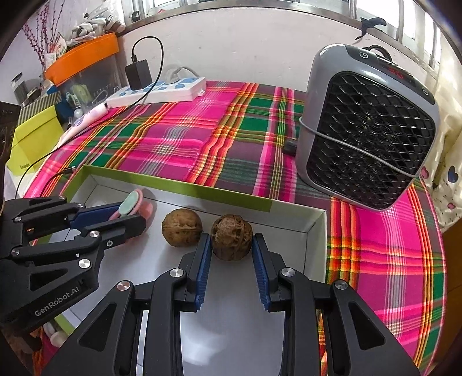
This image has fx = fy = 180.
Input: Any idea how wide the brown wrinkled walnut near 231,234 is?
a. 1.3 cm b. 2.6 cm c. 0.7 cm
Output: b. 2.6 cm
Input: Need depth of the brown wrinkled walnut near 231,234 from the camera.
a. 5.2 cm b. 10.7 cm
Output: b. 10.7 cm
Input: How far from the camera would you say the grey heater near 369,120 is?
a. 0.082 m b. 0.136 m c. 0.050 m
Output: a. 0.082 m
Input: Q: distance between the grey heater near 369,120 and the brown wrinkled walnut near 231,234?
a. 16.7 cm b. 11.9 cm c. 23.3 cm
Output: b. 11.9 cm
